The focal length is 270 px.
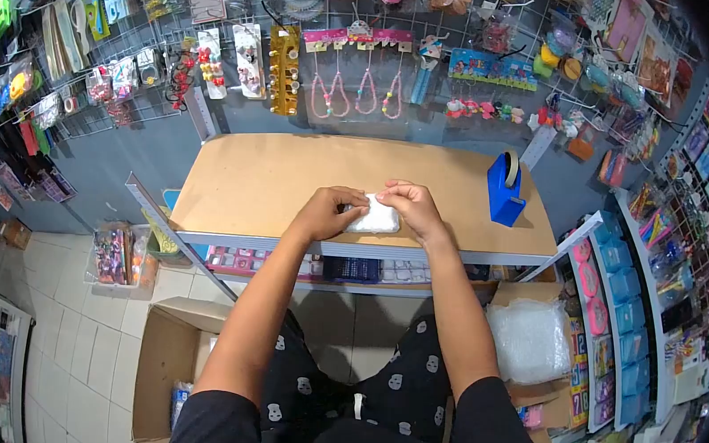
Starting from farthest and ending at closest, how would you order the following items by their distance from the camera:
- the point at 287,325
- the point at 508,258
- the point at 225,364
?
the point at 287,325 > the point at 508,258 > the point at 225,364

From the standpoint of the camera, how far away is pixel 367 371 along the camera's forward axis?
0.984 m

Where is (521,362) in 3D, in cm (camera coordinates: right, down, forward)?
(47.9, 38.0, 58.4)

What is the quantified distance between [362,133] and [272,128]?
9.35 inches

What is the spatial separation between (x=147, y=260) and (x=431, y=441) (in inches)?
53.59

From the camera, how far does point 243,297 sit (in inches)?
14.08

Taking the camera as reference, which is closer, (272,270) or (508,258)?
(272,270)

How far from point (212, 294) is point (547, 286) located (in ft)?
4.995

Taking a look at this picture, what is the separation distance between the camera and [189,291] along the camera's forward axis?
1105 millimetres

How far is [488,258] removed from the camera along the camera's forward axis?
0.543m

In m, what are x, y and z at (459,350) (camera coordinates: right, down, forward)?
(0.164, 0.192, 0.360)

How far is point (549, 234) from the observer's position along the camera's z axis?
53.4 cm

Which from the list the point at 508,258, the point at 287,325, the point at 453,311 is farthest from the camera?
the point at 287,325

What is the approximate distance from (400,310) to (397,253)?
470 millimetres

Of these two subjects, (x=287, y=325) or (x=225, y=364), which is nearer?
(x=225, y=364)

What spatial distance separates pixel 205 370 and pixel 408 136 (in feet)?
2.144

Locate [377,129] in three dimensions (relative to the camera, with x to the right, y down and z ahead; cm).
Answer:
(6.1, -22.8, 65.4)

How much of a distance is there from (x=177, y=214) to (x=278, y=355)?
38.8 centimetres

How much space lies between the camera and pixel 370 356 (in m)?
1.050

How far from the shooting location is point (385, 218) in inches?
19.61

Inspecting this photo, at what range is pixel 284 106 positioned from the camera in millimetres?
562

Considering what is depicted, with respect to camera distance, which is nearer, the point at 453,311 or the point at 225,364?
the point at 225,364

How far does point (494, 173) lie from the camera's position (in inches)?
23.24
